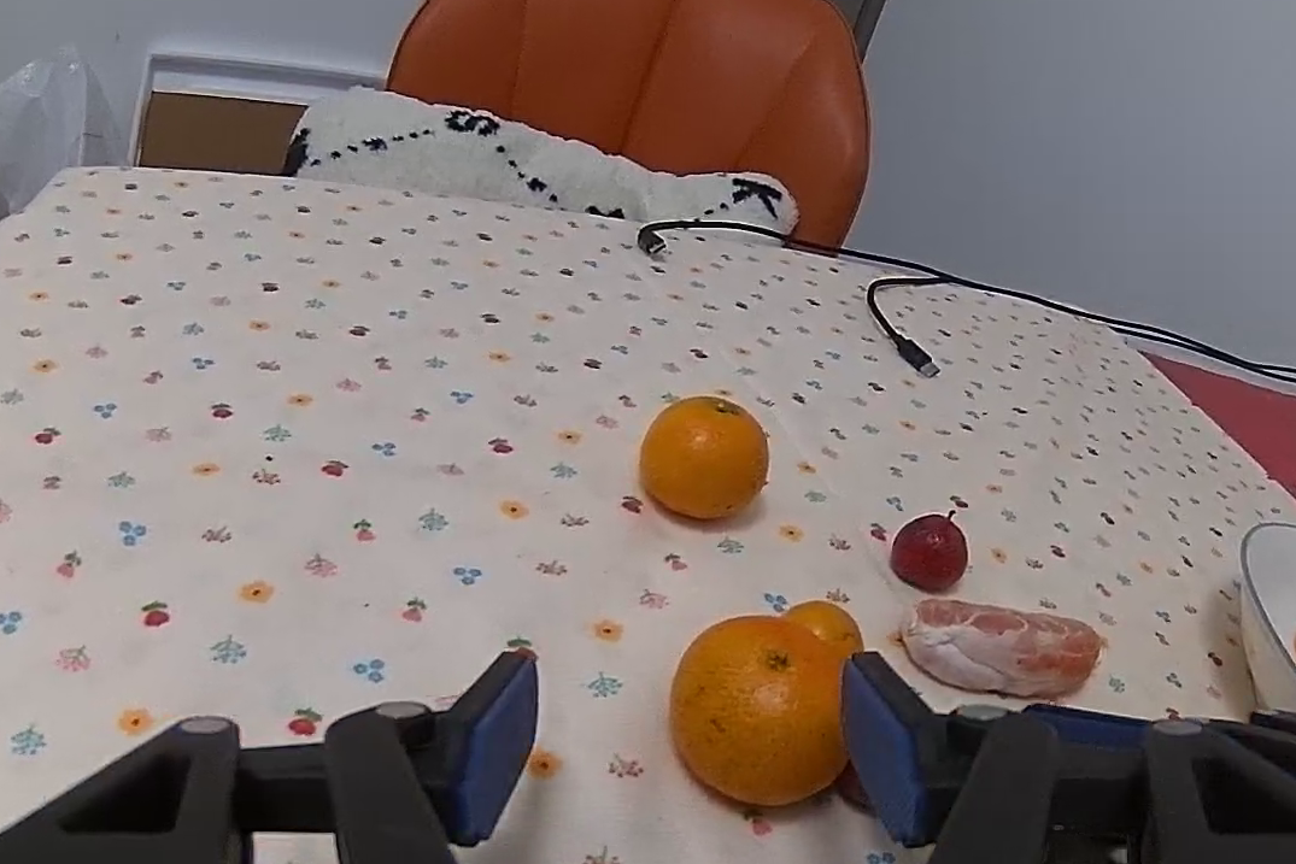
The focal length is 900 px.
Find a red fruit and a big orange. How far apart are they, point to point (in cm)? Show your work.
Red fruit: at (927, 554), depth ≈ 28.1 cm
Big orange: at (752, 695), depth ≈ 18.1 cm
Difference across the image ≈ 6.5 cm
Depth difference = 28.1 − 18.1 = 10.0 cm
Distance = √(difference across the image² + depth difference²) = √(6.5² + 10.0²) = 11.9 cm
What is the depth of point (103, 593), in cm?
17.5
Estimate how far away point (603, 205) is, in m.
0.796
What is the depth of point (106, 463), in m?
0.208
